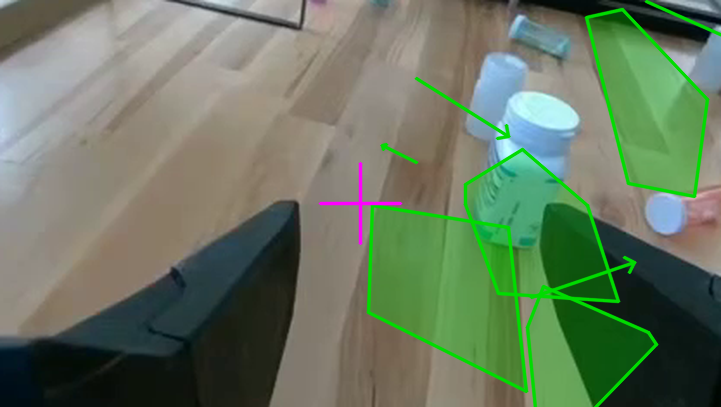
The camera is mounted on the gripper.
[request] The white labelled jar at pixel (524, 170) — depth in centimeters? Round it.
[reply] 30 cm
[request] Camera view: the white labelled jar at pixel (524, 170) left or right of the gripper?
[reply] right
